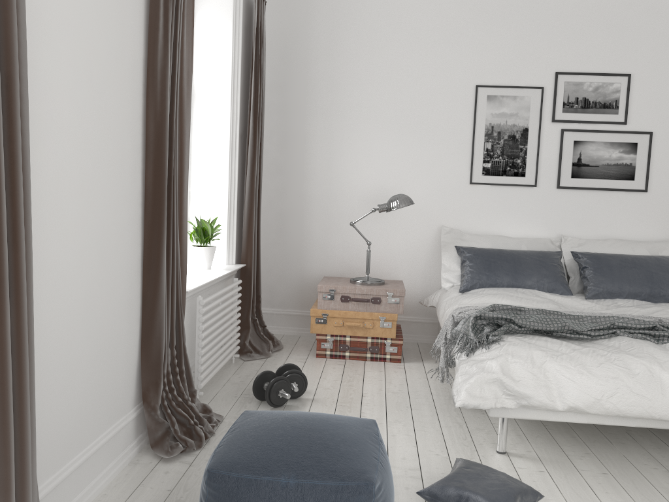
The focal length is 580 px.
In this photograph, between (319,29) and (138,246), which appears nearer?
(138,246)

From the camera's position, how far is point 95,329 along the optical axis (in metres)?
2.20

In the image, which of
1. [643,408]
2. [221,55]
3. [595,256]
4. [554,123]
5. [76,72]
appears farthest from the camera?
[554,123]

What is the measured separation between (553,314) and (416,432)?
1.03 m

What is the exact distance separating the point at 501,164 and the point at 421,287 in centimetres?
122

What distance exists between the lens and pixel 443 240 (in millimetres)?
4697

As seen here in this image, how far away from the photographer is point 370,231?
494cm

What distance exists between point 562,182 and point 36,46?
13.5 feet

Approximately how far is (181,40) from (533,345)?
2230 mm

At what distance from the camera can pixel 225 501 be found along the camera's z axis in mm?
1693

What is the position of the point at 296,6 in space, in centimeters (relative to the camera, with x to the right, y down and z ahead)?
(-31, -204, 483)

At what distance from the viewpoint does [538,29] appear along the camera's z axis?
4.70 metres

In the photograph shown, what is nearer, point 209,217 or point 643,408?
point 643,408

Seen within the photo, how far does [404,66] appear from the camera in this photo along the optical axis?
15.8ft

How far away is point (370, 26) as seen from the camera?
4.80 m

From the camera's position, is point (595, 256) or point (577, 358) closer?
point (577, 358)

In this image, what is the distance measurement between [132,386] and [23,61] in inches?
60.7

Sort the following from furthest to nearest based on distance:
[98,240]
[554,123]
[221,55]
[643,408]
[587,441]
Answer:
1. [554,123]
2. [221,55]
3. [587,441]
4. [643,408]
5. [98,240]

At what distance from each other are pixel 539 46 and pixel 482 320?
2.76 meters

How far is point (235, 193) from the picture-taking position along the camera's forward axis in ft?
13.9

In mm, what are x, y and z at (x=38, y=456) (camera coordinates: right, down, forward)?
(-950, 659, 1859)

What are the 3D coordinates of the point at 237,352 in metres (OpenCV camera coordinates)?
(-0.74, 0.77, 4.39)

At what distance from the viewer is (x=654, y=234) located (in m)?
4.76
